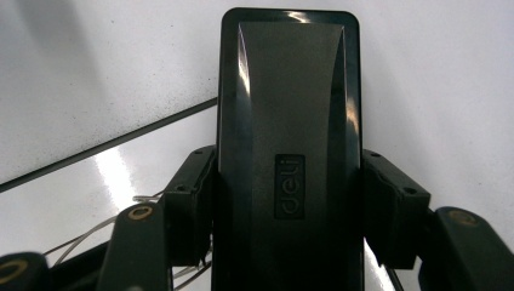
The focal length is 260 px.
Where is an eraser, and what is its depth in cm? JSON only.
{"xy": [290, 146], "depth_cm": 7.8}
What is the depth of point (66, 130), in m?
0.114
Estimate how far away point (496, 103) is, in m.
0.134
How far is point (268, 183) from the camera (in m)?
0.077
